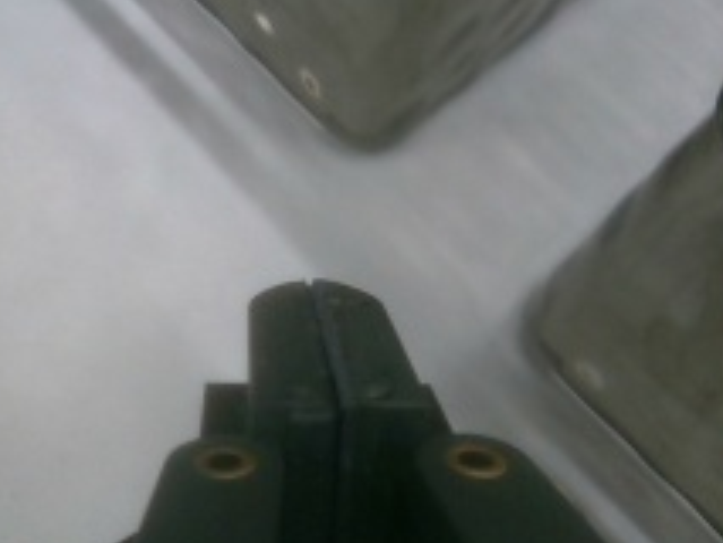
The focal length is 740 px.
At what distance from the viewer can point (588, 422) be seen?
0.153 metres

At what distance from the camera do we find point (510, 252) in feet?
0.539

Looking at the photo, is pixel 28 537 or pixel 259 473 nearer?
pixel 259 473

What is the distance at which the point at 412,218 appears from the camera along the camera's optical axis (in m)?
0.164

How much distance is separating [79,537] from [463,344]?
0.278 ft

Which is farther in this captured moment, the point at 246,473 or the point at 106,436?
the point at 106,436

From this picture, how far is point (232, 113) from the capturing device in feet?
0.550

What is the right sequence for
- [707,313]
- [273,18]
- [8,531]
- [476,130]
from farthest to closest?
[476,130], [273,18], [8,531], [707,313]

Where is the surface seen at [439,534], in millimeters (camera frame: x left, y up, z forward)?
(-6, -22, 62)

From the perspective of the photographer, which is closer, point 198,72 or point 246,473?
point 246,473

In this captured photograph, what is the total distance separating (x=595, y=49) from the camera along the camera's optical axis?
0.609ft

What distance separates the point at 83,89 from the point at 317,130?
0.055m

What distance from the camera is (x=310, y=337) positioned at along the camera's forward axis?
0.276ft

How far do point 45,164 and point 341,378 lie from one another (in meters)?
0.112

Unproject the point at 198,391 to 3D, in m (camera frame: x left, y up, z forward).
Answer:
(0.033, -0.024, 0.144)

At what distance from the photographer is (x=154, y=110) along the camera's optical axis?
0.543ft

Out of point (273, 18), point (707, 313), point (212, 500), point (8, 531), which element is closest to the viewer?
point (212, 500)

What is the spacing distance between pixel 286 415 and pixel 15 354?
94mm

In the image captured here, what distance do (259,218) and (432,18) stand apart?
56 mm

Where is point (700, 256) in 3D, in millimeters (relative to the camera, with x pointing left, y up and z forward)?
(-42, 2, 101)

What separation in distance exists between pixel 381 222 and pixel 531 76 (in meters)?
0.052

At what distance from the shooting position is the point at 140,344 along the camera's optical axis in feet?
0.480

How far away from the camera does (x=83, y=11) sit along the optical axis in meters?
0.172
